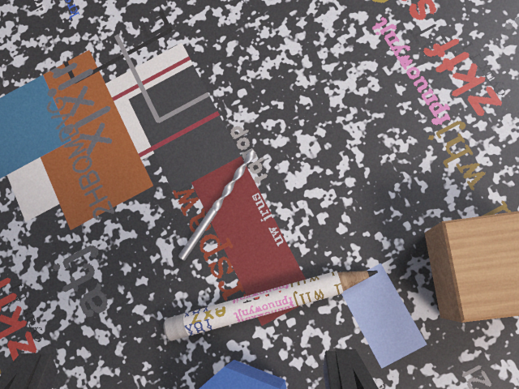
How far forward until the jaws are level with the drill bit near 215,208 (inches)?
~4.0 in.
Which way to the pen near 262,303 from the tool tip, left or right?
Right.
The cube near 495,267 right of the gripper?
Yes.
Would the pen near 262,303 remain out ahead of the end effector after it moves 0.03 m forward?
Yes.
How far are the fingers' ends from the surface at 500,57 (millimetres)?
~184 mm.
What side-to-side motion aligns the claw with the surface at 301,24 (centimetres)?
Right 3.6 cm.
